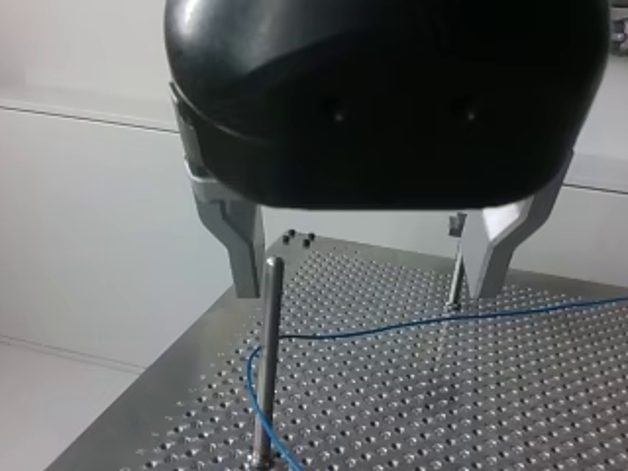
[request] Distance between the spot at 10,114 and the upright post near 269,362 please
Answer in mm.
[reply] around 1361 mm
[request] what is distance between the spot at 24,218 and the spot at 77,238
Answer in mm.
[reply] around 158 mm
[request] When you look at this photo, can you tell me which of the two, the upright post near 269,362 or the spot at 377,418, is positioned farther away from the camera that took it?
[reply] the spot at 377,418
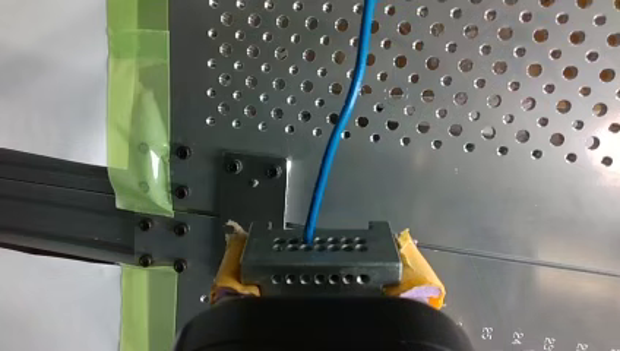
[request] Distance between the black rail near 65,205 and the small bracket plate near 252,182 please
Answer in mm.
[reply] around 178 mm
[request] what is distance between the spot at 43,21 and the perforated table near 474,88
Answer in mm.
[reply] around 318 mm
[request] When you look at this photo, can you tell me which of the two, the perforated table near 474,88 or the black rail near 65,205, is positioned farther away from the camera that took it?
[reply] the black rail
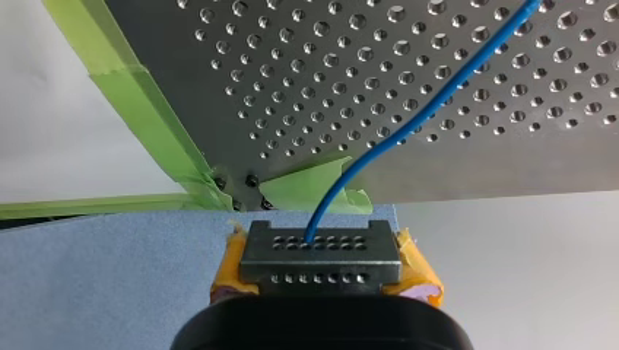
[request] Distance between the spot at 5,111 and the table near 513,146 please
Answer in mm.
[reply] around 375 mm
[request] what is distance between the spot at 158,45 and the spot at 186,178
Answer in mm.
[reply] around 132 mm
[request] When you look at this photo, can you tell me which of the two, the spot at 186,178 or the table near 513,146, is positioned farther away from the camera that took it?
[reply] the spot at 186,178
